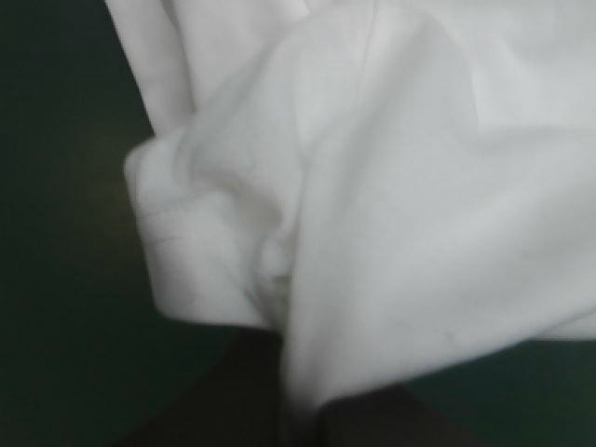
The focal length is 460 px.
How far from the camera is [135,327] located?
0.200 metres

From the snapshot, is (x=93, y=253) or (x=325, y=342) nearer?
(x=325, y=342)

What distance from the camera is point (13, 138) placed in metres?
0.177

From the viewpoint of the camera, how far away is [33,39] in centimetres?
16.7

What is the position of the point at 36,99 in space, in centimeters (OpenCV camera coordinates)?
(-9.5, -3.8, 17.2)

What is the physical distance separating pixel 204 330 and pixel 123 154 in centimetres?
8.2

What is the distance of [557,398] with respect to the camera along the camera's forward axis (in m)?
0.207

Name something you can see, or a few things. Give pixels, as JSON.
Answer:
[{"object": "T-shirt", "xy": [419, 186]}]

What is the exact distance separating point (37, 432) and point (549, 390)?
23.3cm

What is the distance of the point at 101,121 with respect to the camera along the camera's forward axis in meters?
0.174

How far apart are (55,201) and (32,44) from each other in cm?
5.9

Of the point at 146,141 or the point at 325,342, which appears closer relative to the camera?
the point at 325,342

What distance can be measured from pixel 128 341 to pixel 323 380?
0.151 metres

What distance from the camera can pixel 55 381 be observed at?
20.8 centimetres

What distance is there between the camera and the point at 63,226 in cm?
18.8

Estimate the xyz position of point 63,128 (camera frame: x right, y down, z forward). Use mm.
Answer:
(-87, -27, 175)

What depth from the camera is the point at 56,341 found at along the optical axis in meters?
0.202
